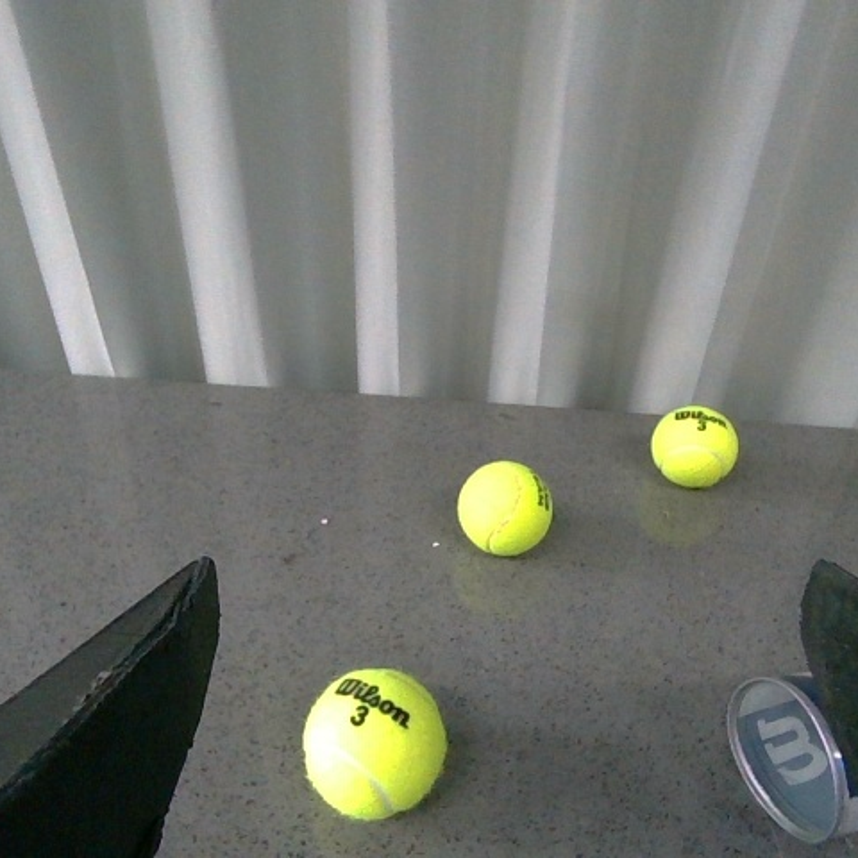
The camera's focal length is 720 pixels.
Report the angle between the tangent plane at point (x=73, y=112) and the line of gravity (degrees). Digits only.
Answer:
4
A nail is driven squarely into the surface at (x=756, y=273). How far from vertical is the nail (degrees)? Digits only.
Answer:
89
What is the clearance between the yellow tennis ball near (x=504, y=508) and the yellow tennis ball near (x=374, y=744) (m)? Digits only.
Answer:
0.157
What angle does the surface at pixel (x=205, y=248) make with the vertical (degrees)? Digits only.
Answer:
7
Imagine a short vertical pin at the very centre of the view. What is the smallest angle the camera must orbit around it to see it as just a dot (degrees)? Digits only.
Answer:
60
